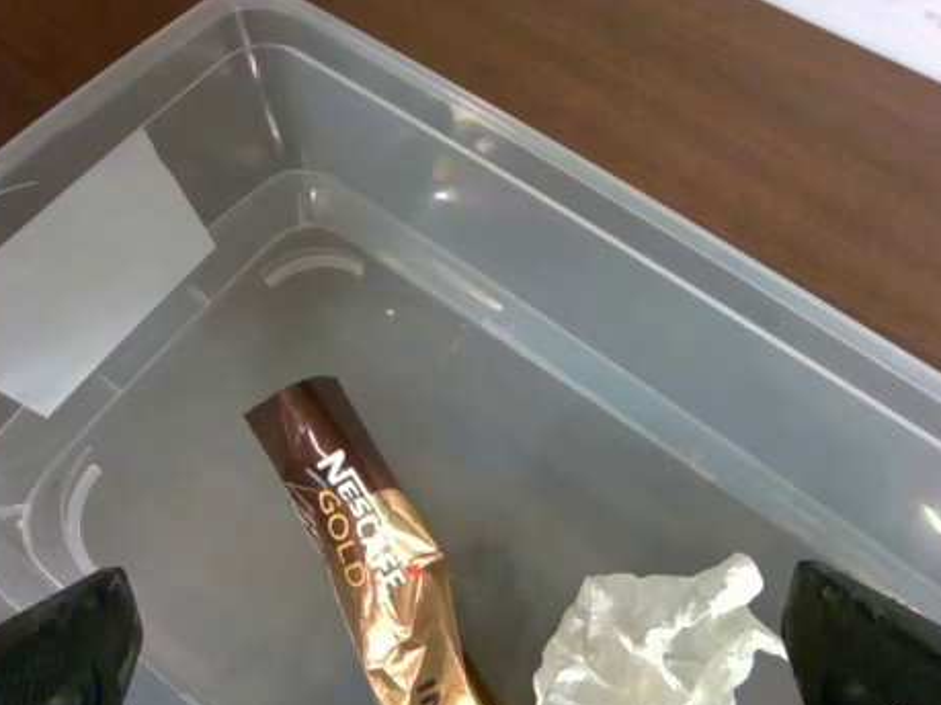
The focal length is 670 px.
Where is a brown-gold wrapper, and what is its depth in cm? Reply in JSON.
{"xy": [367, 529], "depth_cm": 20.9}
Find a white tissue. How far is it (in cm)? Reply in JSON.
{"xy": [655, 644], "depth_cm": 17.8}
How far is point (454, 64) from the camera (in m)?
0.329
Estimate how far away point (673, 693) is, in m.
0.174
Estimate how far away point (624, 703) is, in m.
0.174
